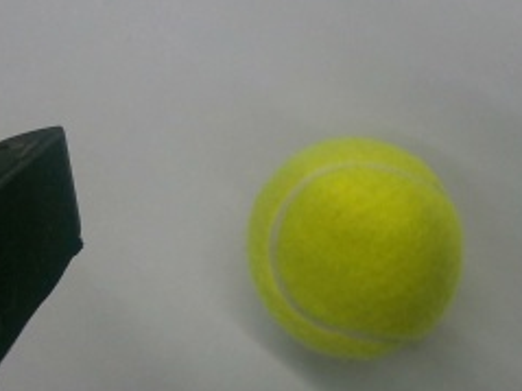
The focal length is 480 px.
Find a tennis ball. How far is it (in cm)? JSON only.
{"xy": [354, 245], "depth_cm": 11.8}
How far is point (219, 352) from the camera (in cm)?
17.2
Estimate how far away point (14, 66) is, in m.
0.260
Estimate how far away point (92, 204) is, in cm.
21.1
